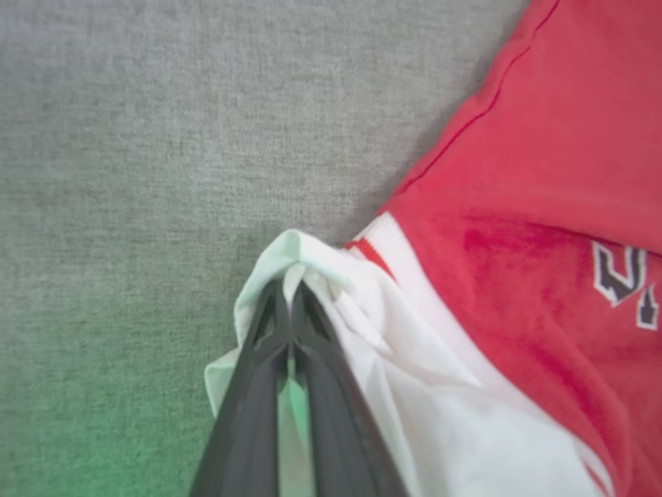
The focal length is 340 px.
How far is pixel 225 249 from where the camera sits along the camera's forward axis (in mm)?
111

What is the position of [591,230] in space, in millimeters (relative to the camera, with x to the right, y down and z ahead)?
(102, -7, 142)

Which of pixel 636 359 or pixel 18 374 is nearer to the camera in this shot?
pixel 18 374

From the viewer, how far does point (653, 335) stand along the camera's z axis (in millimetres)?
152

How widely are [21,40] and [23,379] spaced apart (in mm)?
116

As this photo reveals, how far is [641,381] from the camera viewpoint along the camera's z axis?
14.8 centimetres

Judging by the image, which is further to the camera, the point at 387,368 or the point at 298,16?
the point at 298,16

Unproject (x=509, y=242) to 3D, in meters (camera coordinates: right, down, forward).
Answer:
(0.067, -0.002, 0.135)

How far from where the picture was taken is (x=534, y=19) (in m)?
0.157

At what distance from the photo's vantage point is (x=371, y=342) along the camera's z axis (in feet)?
0.360

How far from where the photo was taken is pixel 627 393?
145 mm

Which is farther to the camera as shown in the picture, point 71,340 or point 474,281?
point 474,281

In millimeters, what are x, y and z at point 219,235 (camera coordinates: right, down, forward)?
(-38, -4, 111)

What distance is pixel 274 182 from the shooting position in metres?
0.117

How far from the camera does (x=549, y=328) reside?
132 millimetres

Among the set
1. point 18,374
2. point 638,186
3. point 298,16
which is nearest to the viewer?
point 18,374

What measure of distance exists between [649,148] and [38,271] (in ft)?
0.844

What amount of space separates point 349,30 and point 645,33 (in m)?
0.164

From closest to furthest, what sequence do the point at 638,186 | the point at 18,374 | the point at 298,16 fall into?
the point at 18,374
the point at 298,16
the point at 638,186

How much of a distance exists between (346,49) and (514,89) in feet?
0.242

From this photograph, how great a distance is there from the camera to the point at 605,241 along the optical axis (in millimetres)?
149

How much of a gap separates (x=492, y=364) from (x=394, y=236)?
5.7 centimetres

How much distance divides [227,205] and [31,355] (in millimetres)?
78
